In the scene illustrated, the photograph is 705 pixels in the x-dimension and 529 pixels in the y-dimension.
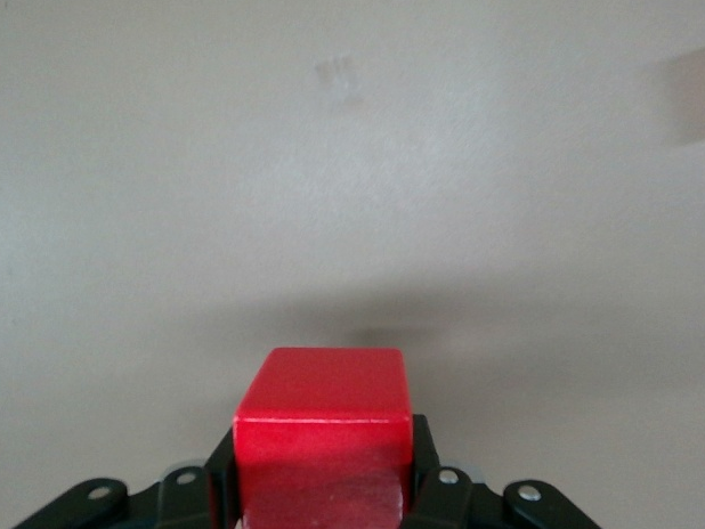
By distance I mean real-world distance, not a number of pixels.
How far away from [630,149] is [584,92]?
4.2 cm

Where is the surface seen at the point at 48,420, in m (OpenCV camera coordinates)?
(-0.195, 0.100, 0.282)

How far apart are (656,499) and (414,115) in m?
0.278

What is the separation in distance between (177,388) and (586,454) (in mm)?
258

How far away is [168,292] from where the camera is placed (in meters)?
0.272

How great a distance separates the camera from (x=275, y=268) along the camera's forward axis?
10.55 inches

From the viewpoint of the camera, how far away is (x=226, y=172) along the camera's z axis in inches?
10.42

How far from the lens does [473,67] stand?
25.3 cm

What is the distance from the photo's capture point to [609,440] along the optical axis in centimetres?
26.6

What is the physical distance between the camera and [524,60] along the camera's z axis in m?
0.252

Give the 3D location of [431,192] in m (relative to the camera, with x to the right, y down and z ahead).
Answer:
(0.047, -0.043, 0.260)

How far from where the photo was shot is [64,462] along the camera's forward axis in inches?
11.16

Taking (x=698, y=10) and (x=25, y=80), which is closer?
(x=698, y=10)

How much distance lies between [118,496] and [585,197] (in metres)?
0.263

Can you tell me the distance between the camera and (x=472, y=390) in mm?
268

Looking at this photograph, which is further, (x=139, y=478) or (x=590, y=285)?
(x=139, y=478)
